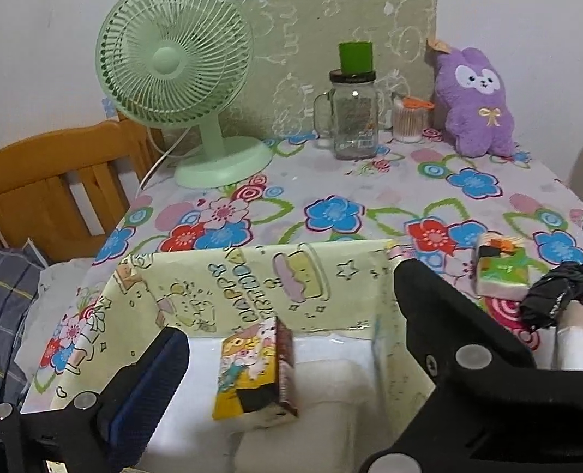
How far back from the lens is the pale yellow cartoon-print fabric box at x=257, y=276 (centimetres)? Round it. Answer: 22
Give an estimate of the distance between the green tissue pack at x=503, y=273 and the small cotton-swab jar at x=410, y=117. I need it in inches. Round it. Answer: 14
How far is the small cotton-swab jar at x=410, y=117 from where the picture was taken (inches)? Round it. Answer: 21
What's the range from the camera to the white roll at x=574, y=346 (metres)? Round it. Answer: 0.19
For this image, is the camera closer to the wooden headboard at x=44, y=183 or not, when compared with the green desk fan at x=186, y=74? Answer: No.
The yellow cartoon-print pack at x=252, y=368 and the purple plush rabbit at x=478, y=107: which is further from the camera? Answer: purple plush rabbit
